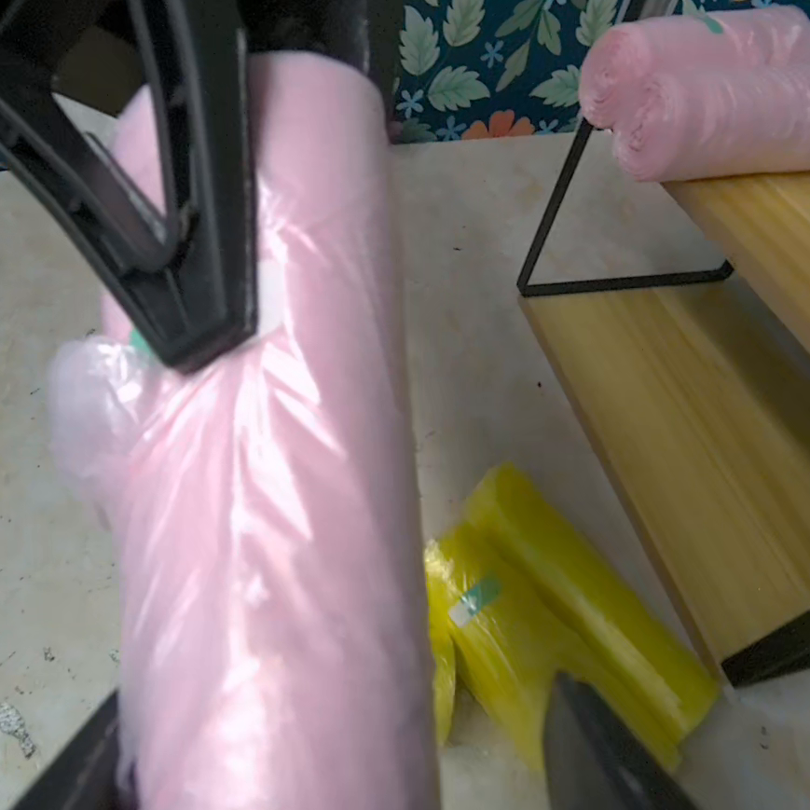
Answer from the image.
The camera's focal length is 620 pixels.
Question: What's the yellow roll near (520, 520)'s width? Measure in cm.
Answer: 3.6

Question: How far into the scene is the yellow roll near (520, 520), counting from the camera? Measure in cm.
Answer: 33.8

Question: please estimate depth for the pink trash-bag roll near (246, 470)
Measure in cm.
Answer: 7.9

